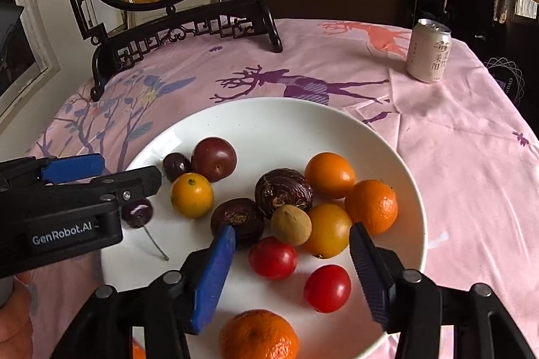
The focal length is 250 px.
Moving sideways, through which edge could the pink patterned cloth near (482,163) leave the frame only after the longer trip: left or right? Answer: left
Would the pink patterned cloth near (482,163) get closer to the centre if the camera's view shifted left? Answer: no
